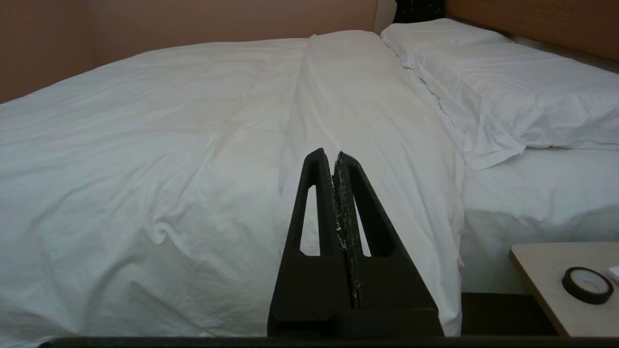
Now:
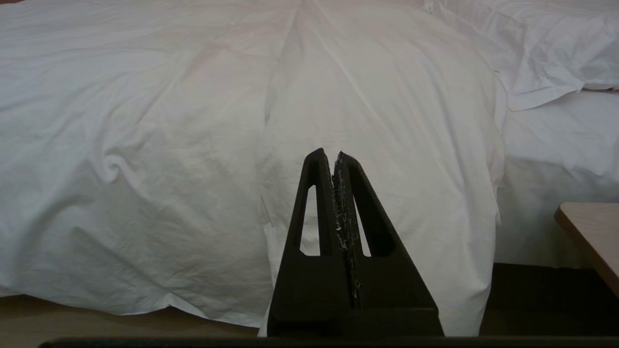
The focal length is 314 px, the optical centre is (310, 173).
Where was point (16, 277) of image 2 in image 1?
[84, 324]
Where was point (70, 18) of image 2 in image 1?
[106, 95]
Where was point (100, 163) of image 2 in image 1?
[152, 229]
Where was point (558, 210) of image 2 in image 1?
[510, 250]
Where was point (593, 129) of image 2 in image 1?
[534, 183]
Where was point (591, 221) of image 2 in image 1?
[533, 259]
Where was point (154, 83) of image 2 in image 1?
[190, 162]
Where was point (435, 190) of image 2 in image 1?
[411, 241]
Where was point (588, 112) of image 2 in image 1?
[531, 169]
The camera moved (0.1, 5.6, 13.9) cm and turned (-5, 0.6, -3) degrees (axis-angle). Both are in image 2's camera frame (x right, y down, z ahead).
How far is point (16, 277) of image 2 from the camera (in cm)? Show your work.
In image 1: (84, 324)
Lens distortion: small
Without the rotation = (84, 324) rotated by (5, -0.6, 3) degrees = (80, 281)
Parallax in x = 80 - 16 = 64 px
Pixels from centre = 80 - 310 = -230 px
Depth = (focal length × move right - pixels from centre × move ahead) / parallax = (314 × 0.1 - (-230) × 13.9) / 64 = (31.4 - (-3197)) / 64 = 3228.4 / 64 = 50.4 cm
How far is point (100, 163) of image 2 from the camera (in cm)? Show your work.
In image 1: (152, 229)
Lens distortion: small
Without the rotation = (152, 229) rotated by (5, -0.6, 3) degrees = (148, 193)
Parallax in x = 148 - 100 = 48 px
Pixels from centre = 148 - 310 = -162 px
Depth = (focal length × move right - pixels from centre × move ahead) / parallax = (314 × 0.1 - (-162) × 13.9) / 48 = (31.4 - (-2251.8)) / 48 = 2283.2 / 48 = 47.6 cm
